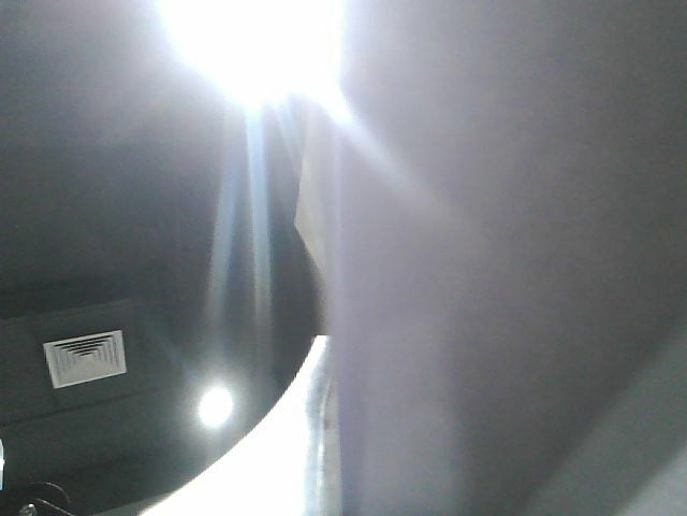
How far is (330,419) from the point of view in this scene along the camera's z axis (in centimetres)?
8.2

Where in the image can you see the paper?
(494, 270)

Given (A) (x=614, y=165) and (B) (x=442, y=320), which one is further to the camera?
(A) (x=614, y=165)

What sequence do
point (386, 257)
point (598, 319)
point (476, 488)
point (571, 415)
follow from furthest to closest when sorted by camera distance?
point (386, 257)
point (598, 319)
point (571, 415)
point (476, 488)

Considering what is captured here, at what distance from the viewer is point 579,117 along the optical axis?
0.587ft

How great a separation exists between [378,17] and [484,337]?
0.551 feet

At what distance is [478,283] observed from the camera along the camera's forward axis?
0.158 m

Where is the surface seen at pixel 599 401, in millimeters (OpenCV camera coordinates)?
(82, 52, 171)

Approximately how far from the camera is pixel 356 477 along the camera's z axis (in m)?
0.073

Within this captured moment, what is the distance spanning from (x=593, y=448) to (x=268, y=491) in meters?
0.115

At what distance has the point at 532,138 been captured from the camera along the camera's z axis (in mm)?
180

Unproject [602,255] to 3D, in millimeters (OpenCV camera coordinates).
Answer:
(79, 5, 164)

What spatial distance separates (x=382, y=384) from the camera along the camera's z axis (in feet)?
0.321

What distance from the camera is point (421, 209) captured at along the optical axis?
139 millimetres

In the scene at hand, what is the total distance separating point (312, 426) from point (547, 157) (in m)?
0.132

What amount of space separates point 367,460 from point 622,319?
140 millimetres

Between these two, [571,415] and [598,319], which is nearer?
[571,415]

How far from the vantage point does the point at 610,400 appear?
18.1 cm
